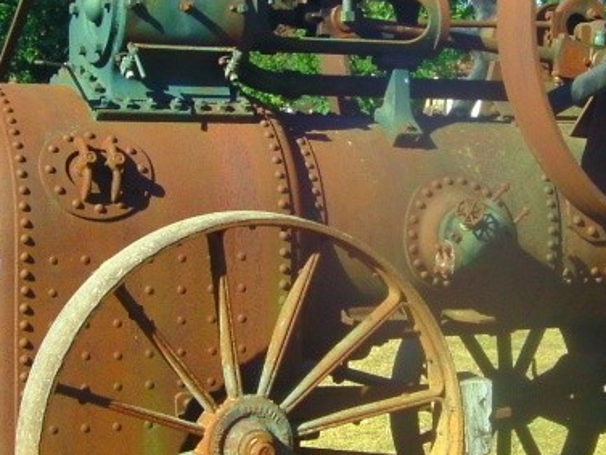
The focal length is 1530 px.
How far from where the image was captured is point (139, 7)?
16.1ft

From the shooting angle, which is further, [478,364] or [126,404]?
[478,364]

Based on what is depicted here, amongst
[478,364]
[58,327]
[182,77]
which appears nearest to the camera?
[58,327]

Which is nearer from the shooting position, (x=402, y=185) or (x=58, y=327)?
(x=58, y=327)

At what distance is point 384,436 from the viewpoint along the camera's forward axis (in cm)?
808

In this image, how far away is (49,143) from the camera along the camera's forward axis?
466cm

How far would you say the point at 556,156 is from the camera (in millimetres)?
4854

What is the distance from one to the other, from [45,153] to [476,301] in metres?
1.62

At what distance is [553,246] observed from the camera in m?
5.41

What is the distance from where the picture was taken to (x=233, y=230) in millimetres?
4701

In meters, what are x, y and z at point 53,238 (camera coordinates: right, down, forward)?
(-0.74, 0.03, 4.57)

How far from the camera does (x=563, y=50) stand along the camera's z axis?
18.2 ft

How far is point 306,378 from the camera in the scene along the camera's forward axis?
15.3ft

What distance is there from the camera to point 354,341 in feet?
15.4

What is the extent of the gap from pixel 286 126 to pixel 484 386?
1.11 metres

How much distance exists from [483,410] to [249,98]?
1.31 meters

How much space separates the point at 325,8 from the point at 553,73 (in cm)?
87

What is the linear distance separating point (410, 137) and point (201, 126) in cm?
77

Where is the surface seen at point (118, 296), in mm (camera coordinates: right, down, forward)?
(-531, 199, 4435)

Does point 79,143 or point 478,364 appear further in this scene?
point 478,364

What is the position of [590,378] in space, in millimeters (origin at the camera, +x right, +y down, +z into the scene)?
(1160, 609, 6155)

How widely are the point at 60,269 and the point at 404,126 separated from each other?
1366 millimetres

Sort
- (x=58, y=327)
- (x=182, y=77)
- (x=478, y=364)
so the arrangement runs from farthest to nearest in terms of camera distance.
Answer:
(x=478, y=364) → (x=182, y=77) → (x=58, y=327)
